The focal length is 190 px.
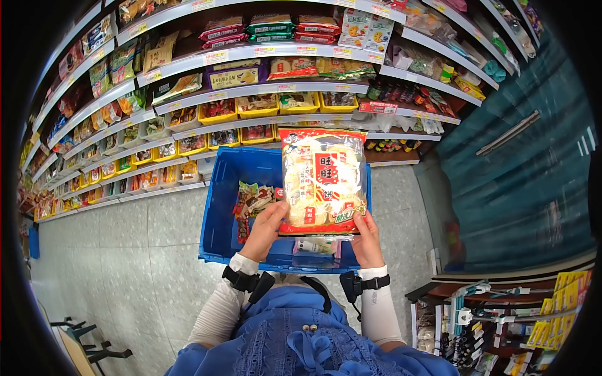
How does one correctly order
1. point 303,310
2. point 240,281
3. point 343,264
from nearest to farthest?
1. point 240,281
2. point 303,310
3. point 343,264

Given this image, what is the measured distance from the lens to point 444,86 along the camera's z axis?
25.21 inches

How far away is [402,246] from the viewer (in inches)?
54.85

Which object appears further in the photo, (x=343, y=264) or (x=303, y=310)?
(x=343, y=264)

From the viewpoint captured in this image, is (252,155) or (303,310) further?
(252,155)

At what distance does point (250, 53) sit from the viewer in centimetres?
44.7

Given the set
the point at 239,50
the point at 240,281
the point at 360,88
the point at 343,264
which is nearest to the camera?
the point at 240,281

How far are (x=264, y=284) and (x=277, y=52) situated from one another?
2.063ft

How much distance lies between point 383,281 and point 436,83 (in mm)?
864

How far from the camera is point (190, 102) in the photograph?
1.855 feet

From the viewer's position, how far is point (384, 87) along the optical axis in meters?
0.766

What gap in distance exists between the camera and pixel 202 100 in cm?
57.3

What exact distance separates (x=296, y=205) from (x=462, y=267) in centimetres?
161.0

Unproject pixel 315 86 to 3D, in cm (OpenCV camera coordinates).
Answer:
(2.1, -41.7, 66.2)

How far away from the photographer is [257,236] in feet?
1.080

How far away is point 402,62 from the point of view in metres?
0.560

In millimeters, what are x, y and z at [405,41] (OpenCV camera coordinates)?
(474, -754, 628)

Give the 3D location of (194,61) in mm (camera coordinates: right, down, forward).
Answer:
(-351, -406, 404)

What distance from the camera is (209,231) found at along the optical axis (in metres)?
0.594

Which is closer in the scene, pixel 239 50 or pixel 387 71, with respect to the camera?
pixel 239 50

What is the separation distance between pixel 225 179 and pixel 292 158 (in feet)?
1.527

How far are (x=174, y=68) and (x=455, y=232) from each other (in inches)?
92.19

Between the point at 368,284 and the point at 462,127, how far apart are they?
4.470ft
